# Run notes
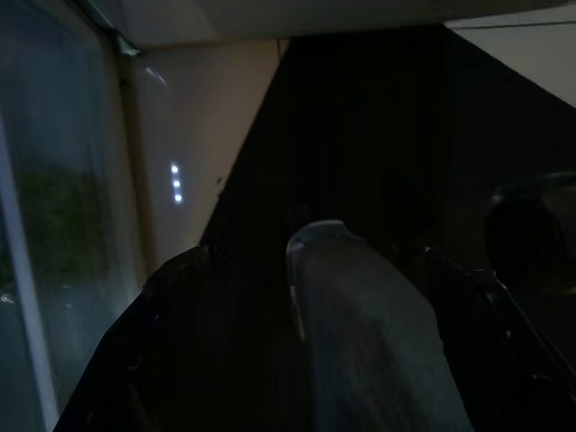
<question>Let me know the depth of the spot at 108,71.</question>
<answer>about 20.1 inches</answer>
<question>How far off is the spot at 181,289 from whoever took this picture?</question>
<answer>about 3.5 inches</answer>
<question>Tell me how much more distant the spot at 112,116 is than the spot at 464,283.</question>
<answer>about 16.7 inches</answer>
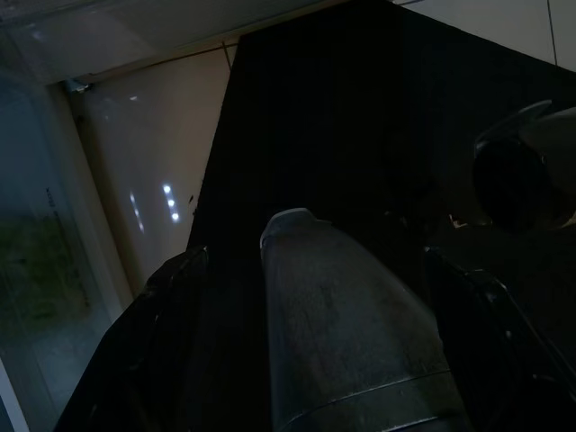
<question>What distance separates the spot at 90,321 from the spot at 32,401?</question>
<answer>about 5.9 inches</answer>
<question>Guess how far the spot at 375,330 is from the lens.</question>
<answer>about 4.8 inches</answer>
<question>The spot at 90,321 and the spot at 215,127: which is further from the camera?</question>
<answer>the spot at 215,127</answer>
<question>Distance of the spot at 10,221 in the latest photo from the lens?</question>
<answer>about 16.1 inches</answer>
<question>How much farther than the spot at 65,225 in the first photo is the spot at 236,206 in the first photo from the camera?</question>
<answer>about 8.2 inches</answer>
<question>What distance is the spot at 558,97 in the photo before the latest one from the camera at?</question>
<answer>about 26.5 inches</answer>
